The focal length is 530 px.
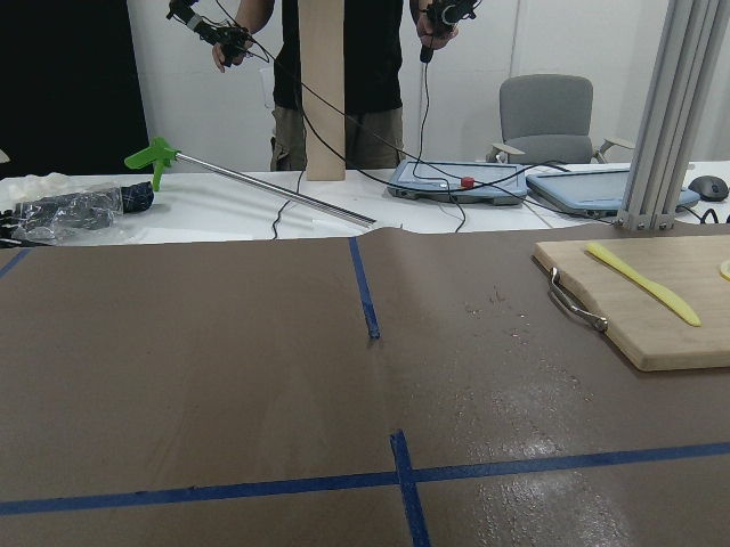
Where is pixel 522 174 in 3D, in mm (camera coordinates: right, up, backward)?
(357, 231, -1205)

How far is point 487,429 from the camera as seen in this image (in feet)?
1.25

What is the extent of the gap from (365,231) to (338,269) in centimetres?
32.7

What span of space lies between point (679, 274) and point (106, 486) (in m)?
0.56

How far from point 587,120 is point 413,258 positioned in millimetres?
2059

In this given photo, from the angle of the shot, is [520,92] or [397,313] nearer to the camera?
[397,313]

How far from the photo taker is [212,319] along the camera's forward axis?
0.51 meters

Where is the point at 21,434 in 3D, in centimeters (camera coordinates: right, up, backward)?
(-24.3, -11.2, -37.3)

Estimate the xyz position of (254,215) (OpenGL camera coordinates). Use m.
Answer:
(-0.220, 0.121, -1.057)

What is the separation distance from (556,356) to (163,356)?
0.34 m

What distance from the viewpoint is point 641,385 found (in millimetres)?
423

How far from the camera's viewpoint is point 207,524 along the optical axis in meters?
0.31

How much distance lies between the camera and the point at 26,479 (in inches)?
13.31

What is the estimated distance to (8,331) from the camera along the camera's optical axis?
490 mm

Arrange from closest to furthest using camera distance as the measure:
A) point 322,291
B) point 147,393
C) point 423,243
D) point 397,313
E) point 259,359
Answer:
point 147,393
point 259,359
point 397,313
point 322,291
point 423,243

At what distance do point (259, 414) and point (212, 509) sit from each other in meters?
0.08

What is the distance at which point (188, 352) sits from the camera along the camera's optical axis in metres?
0.46

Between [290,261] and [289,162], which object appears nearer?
[290,261]

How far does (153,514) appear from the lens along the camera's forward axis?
315 mm

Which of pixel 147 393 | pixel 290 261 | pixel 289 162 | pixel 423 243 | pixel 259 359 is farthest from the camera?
pixel 289 162

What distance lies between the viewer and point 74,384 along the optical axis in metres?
0.42

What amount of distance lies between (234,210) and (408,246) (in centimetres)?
53.8

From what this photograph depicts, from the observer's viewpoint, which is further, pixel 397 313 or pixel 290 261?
pixel 290 261
